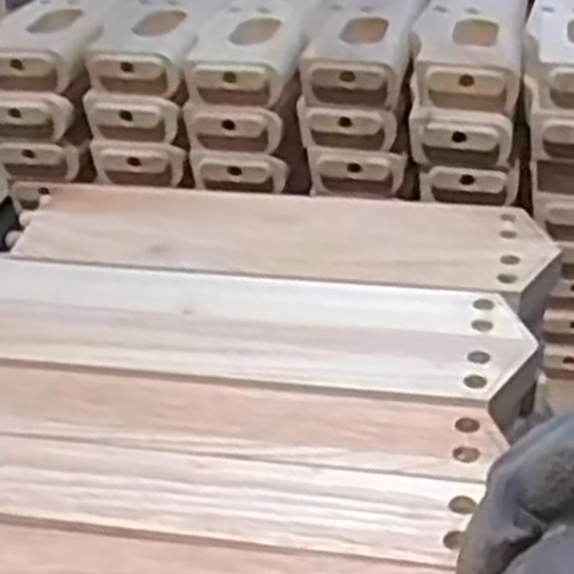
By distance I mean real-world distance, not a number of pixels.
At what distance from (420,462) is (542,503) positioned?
9.2 cm

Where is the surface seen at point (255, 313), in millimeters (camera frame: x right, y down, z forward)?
(-15, 13, 472)

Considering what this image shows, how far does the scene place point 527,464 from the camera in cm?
29.0

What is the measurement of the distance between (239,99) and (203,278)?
181mm

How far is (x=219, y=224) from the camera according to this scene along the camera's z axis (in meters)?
0.55

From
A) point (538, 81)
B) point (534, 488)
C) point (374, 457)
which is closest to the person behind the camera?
point (534, 488)

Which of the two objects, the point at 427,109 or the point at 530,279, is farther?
the point at 427,109

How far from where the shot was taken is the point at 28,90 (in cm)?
68.1

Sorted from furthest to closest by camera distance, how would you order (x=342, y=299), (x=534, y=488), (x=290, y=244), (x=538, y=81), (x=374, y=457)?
(x=538, y=81) > (x=290, y=244) > (x=342, y=299) > (x=374, y=457) > (x=534, y=488)

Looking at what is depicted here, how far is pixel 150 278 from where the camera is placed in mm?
504

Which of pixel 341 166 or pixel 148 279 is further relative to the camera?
pixel 341 166

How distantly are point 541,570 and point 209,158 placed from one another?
430 millimetres

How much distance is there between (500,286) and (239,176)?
0.24m

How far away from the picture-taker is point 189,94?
65.3cm

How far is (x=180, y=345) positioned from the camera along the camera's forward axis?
45.2cm

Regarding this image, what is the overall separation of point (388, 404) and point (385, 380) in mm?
15

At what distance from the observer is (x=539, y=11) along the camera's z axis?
27.34 inches

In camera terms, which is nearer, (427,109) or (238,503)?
(238,503)

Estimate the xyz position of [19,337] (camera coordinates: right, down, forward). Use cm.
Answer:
(-12.4, 2.4, 46.2)

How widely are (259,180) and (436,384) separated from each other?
284 millimetres

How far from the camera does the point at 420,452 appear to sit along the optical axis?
1.254 feet

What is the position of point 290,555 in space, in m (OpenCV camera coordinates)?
(0.001, 0.094, 0.340)

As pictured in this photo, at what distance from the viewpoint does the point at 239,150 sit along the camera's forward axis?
0.65m
